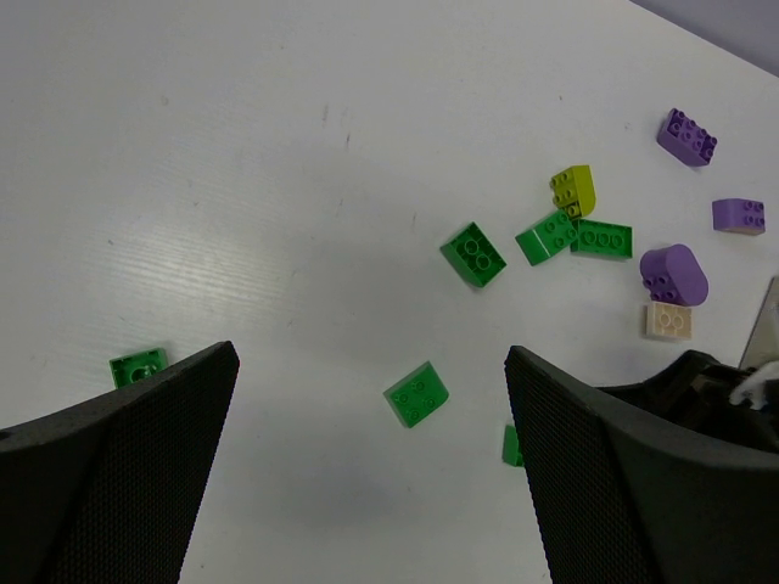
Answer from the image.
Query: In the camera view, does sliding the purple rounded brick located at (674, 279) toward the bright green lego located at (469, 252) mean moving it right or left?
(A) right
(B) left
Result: (B)
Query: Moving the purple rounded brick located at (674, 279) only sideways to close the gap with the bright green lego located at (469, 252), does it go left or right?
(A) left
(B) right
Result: (A)
